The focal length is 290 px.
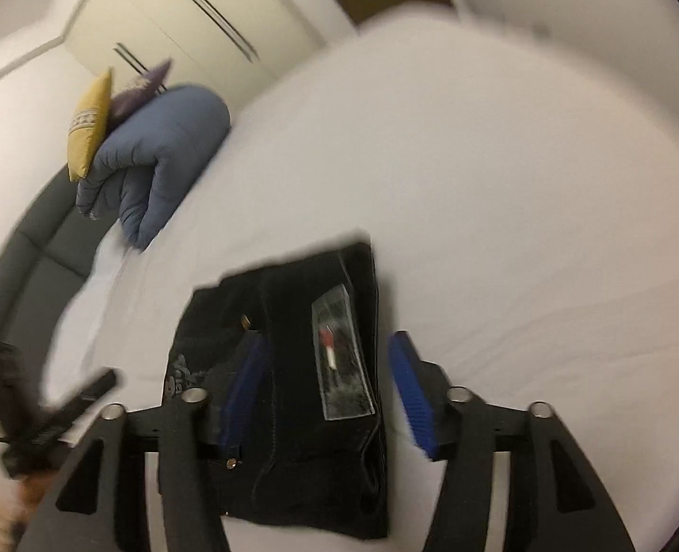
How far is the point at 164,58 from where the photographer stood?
169.5 cm

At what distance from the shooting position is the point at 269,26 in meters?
1.715

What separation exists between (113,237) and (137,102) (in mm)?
839

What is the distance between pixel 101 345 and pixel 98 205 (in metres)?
0.622

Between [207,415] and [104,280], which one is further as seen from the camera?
[104,280]

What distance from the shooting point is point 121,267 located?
4.018 feet

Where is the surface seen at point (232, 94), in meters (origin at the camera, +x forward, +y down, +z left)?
(2.139, -1.613, 0.943)

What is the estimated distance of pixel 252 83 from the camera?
2.098m

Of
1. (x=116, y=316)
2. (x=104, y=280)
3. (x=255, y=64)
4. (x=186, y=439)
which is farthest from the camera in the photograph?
(x=255, y=64)

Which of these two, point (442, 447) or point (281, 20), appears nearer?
point (442, 447)

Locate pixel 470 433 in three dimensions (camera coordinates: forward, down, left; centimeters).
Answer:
(6.7, 4.3, -3.6)

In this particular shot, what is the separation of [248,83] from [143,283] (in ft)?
7.003

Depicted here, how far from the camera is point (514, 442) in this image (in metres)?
0.068

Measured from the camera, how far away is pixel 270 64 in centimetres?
199.7

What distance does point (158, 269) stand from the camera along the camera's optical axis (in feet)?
2.551

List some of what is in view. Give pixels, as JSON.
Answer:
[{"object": "clear tag", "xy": [341, 361]}, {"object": "white bed", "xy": [524, 194]}]

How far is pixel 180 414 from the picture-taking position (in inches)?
2.73

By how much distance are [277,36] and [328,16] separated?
0.459 metres
